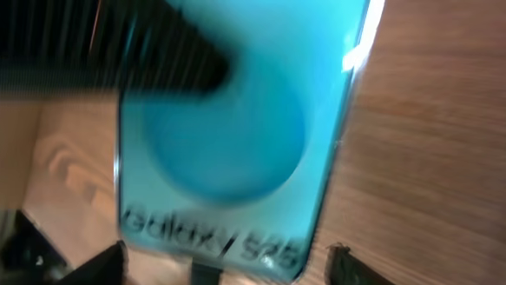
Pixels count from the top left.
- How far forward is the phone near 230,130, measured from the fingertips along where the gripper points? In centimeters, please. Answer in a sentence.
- In the gripper's forward direction, the gap from the tips to the phone near 230,130 measures 0.8 centimeters.
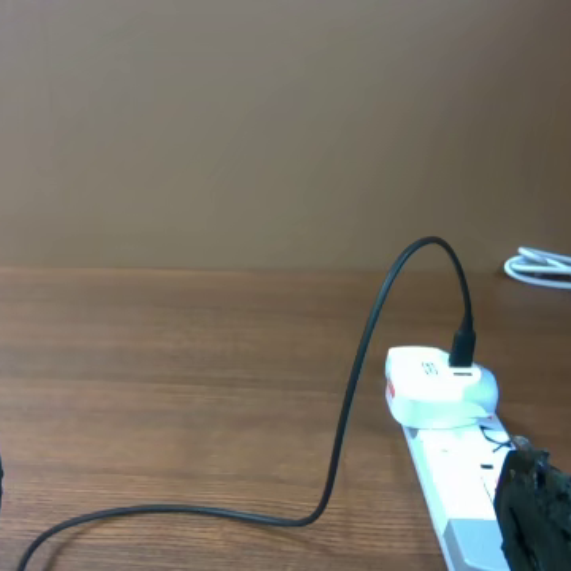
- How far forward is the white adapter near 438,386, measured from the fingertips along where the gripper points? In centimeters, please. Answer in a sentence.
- In the gripper's forward direction, the gap from the tips to the white adapter near 438,386 measures 21.0 centimeters.
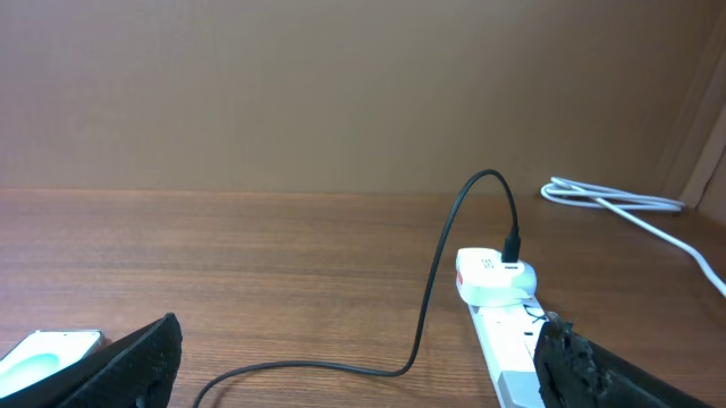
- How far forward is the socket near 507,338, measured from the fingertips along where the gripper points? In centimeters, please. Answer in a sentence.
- In the gripper's forward direction, the gap from the tips to the socket near 507,338 measures 16.4 centimeters.
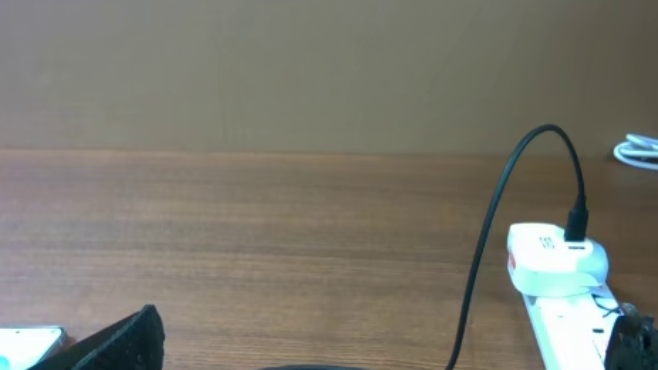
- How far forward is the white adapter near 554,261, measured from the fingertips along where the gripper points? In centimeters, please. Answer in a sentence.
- In the gripper's forward direction, the gap from the tips to the white adapter near 554,261 measures 20.9 centimeters.
